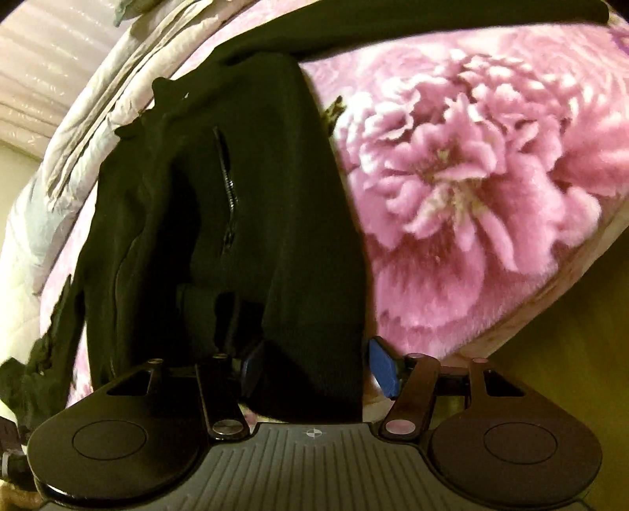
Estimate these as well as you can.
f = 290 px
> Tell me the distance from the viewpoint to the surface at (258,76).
0.243 meters.
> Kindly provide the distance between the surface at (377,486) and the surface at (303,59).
0.341 meters.
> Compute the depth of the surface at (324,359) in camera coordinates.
0.160 meters.
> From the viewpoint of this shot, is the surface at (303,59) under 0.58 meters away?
Yes.
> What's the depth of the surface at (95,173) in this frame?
0.603 meters.
